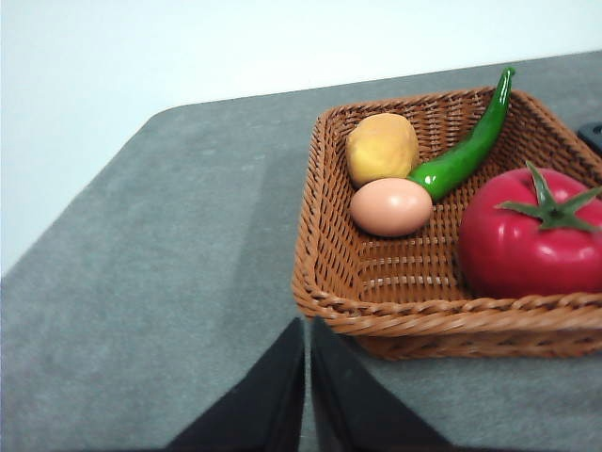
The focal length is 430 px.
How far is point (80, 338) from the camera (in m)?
0.295
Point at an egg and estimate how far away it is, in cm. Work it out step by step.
Position in the image: (391, 206)
Edge pixels: (350, 207), (432, 207)
Apparent span = 432 − 350 = 82 px
Physical span ≈ 5.9 cm
Depth = focal length × physical span / apparent span = 430 × 5.9 / 82 = 30.9 cm
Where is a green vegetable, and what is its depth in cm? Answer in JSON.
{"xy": [439, 174], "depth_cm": 34.3}
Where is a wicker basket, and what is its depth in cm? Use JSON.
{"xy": [396, 294], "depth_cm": 27.7}
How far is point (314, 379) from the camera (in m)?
0.115
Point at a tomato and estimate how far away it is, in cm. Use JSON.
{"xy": [511, 258], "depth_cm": 21.5}
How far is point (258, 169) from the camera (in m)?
0.481
